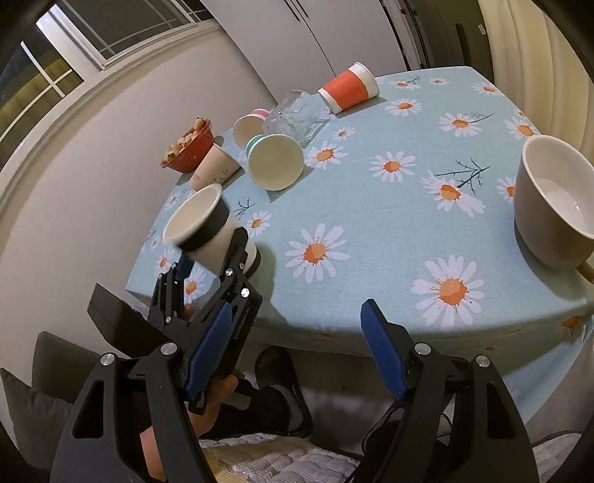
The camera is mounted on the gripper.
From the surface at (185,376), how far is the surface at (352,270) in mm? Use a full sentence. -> The surface at (185,376) and the surface at (352,270) sit about 161 mm from each other.
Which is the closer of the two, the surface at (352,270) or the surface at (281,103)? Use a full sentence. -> Checking the surface at (352,270) against the surface at (281,103), the one with less depth is the surface at (352,270).
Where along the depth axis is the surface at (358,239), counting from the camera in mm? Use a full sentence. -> From the lens, the surface at (358,239) is about 208 mm away.
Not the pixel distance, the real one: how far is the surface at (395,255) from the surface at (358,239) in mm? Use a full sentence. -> Going straight from the surface at (395,255) to the surface at (358,239) covers 40 mm.
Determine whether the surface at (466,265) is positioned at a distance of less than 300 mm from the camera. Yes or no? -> Yes.
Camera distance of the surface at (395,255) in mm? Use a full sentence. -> Relative to the camera, the surface at (395,255) sits at a depth of 181 mm.
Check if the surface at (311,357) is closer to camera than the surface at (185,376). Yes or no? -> No.
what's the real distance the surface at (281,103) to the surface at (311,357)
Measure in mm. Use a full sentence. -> The segment joining the surface at (281,103) and the surface at (311,357) has a length of 604 mm.
